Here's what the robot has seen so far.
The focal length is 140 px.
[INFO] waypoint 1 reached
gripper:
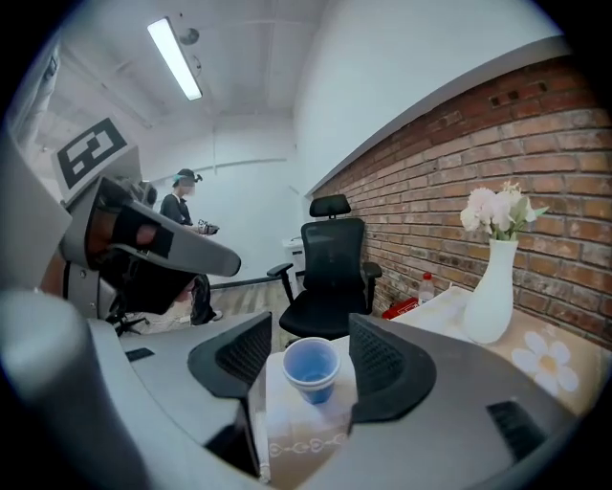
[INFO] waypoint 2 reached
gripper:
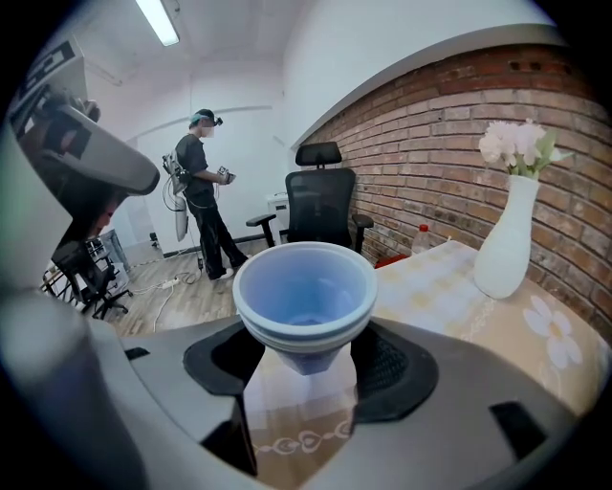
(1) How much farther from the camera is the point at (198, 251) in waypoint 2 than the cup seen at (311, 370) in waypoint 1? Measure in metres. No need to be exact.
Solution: 2.0m
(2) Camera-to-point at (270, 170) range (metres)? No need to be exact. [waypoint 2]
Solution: 2.1m
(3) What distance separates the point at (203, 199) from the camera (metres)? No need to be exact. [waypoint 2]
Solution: 1.1m
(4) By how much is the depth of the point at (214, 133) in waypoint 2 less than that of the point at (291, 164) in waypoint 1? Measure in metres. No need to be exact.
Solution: 0.7m
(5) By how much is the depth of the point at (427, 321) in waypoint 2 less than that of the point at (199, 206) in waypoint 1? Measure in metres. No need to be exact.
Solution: 2.0m
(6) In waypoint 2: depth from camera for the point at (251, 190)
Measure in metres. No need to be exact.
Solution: 2.1m
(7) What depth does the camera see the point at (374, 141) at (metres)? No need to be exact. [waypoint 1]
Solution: 0.7m
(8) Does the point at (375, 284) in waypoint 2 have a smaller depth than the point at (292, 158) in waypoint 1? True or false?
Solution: true
